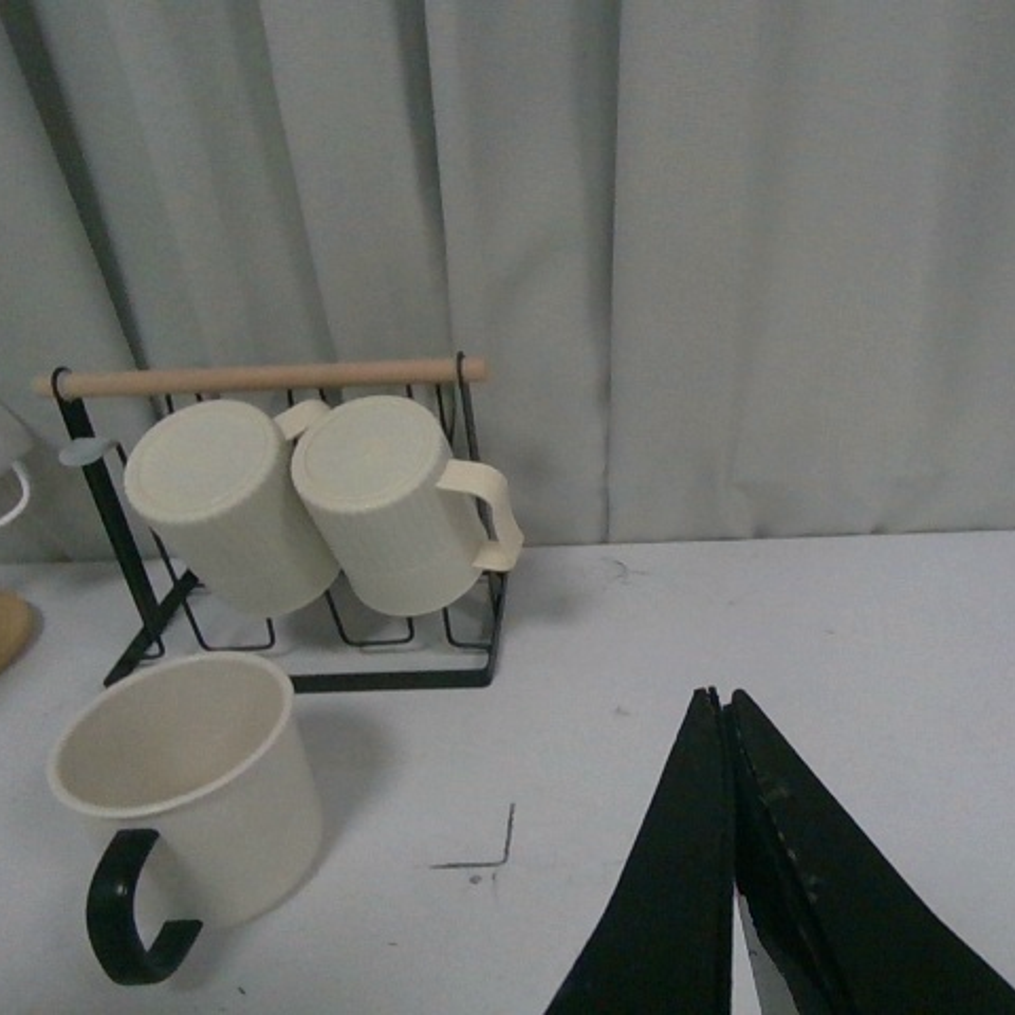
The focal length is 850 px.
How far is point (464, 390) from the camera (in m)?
0.46
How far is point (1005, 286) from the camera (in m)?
0.49
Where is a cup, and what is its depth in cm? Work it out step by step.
Location: (182, 766)
Edge pixels: (153, 668), (219, 924)
Span in pixels = √((219 − 153)² + (924 − 668)²) = 264 px
Real span ≈ 11.4 cm
Distance = focal length × real span / span in pixels = 850 × 11.4 / 264 = 36.7 cm
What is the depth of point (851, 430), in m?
0.55
